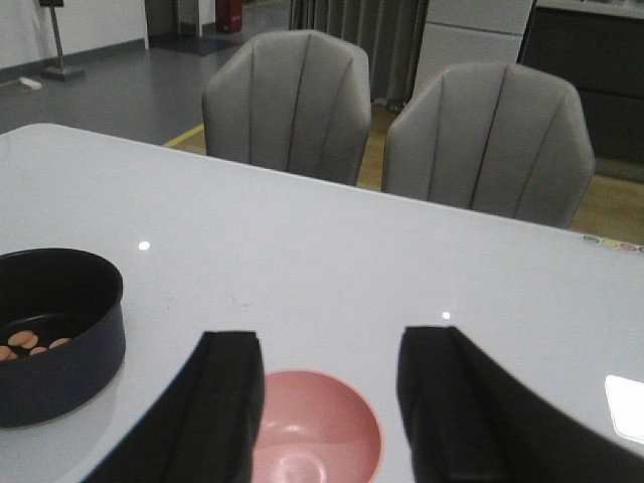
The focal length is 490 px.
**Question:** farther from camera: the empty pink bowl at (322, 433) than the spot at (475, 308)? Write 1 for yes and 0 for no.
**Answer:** 0

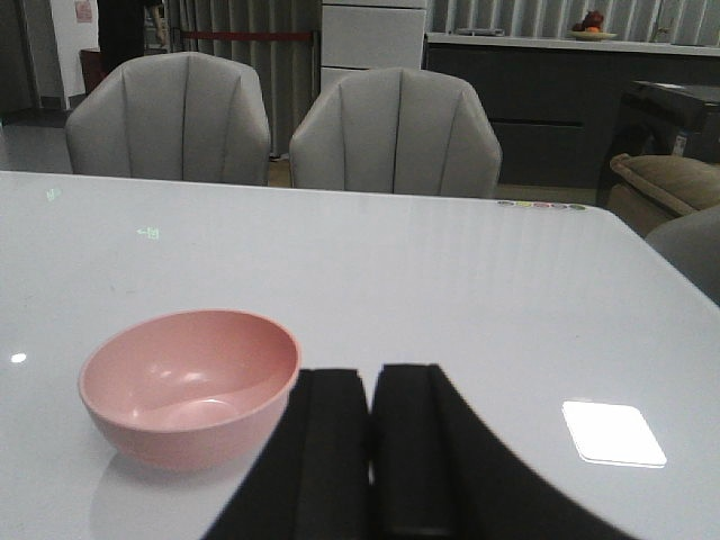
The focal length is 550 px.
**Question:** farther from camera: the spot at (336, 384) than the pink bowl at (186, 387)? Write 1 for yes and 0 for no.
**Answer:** 0

